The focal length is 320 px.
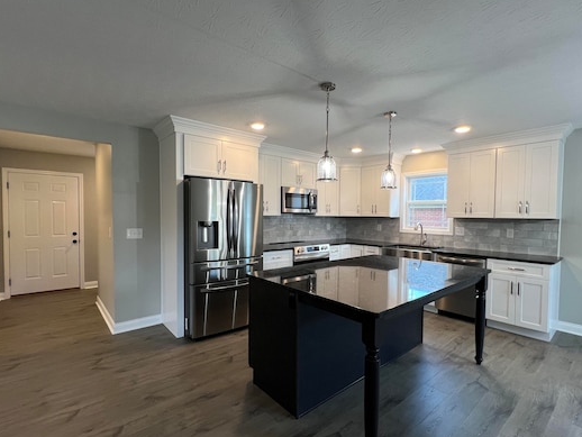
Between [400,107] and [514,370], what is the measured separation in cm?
256

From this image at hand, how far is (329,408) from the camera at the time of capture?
222 cm

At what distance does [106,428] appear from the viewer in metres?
2.04

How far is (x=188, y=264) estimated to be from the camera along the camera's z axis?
339cm

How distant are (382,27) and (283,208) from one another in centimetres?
326

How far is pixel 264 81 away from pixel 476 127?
101 inches

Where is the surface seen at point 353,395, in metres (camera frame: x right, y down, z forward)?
(0.48, 1.36, 2.37)

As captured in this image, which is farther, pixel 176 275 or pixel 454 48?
pixel 176 275

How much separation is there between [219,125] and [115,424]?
9.23 ft

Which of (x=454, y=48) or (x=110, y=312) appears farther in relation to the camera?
(x=110, y=312)

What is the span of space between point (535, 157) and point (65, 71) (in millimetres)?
4618

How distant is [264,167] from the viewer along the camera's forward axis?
4623 mm

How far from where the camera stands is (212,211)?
347 centimetres

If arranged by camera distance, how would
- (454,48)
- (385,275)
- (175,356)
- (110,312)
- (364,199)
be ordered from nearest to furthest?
(454,48)
(385,275)
(175,356)
(110,312)
(364,199)

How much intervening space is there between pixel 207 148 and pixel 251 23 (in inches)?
80.1

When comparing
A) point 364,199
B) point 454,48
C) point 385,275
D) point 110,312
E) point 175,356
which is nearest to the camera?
point 454,48

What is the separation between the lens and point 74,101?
2889mm

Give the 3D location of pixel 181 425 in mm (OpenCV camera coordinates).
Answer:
(-718, 1360, 2061)

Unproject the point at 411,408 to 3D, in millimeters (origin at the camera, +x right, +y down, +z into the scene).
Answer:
(861, 1352, 2192)

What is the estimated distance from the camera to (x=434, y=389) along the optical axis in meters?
2.42

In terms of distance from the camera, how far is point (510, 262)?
11.7 feet

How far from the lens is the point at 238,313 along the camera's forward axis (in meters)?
3.65

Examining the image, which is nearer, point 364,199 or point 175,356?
point 175,356
